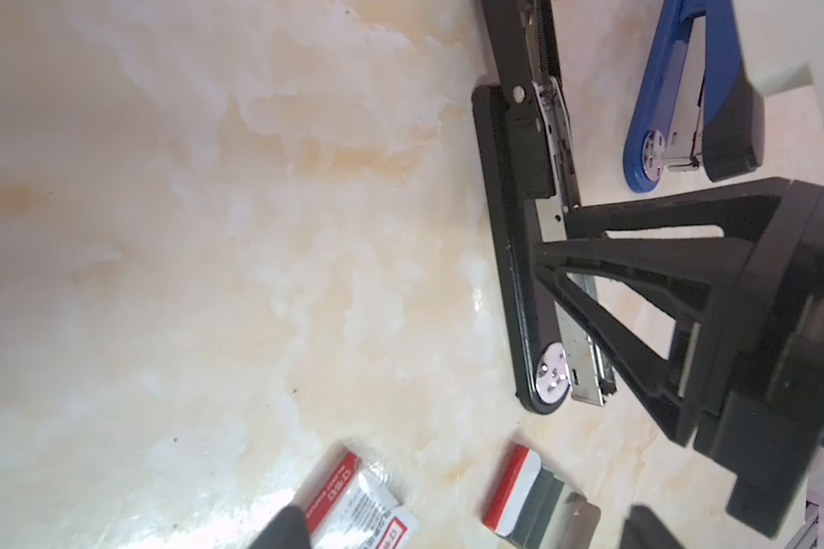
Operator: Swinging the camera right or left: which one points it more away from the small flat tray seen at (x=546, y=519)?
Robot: left
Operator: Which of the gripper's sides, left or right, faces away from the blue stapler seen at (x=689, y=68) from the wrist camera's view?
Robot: left
